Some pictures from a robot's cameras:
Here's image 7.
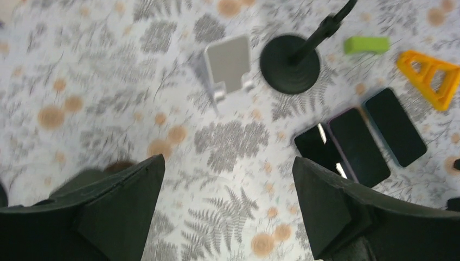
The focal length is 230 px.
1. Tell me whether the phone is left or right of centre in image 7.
right
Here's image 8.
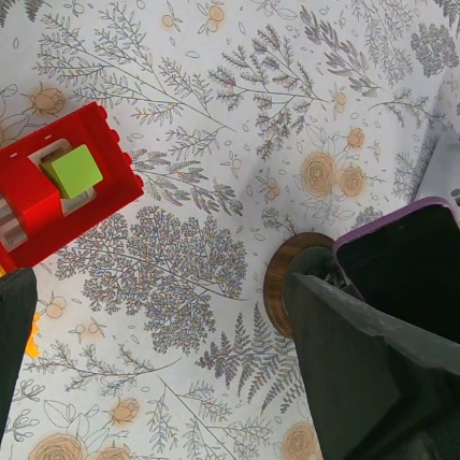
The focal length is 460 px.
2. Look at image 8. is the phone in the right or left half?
right
